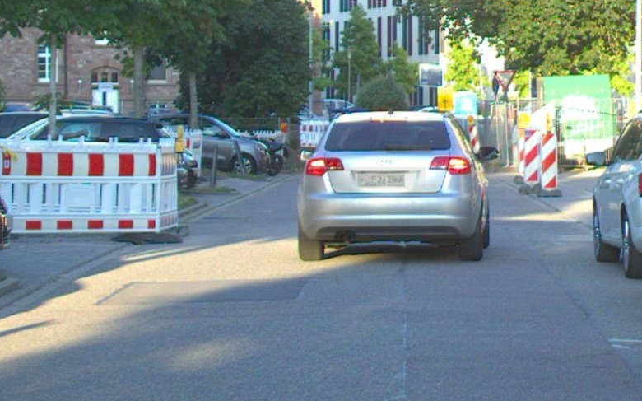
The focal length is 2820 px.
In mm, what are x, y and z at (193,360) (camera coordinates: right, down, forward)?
(-763, 957, 17114)

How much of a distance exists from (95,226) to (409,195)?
6781 mm

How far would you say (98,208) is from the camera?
31415 mm

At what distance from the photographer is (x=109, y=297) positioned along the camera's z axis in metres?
23.1

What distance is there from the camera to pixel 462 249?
26270 mm

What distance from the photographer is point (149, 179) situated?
31.8 m

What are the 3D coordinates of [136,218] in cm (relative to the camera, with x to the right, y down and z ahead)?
(-207, 20, 3182)

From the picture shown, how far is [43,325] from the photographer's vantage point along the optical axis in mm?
20178

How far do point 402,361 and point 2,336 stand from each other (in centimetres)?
382

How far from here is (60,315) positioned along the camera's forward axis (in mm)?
21070

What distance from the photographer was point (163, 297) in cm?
2267

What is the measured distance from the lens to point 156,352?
17.8 meters

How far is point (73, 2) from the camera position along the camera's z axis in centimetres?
4117

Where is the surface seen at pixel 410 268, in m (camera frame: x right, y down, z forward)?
(0.81, 0.61, 25.58)

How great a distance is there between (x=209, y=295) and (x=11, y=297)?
5.18 feet
